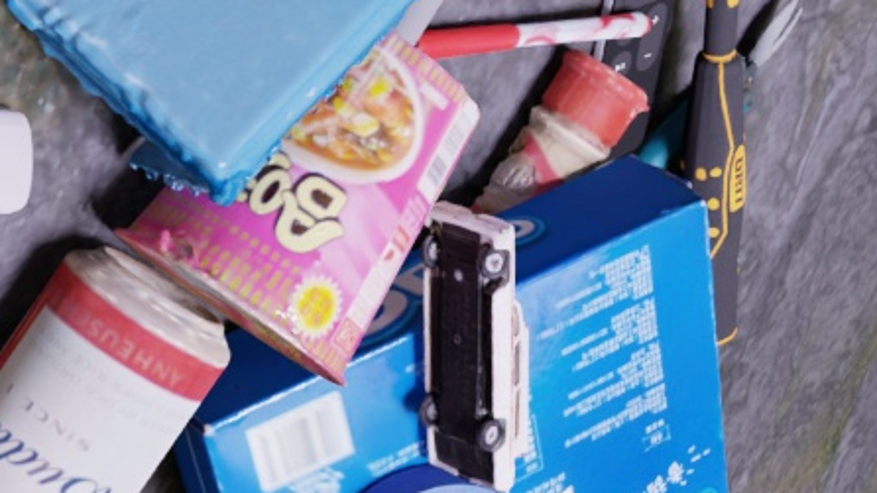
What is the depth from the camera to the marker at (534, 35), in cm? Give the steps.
Opposite edges: (415, 46), (653, 22)
Actual span across the line of sight ≈ 9.8 cm
Span in the image = sqrt((653 - 415)^2 + (46 - 22)^2) = 239 px
Focal length ≈ 1800 px
Distance = focal length * actual span / span in the image = 1800 * 9.8 / 239 = 73.8 cm
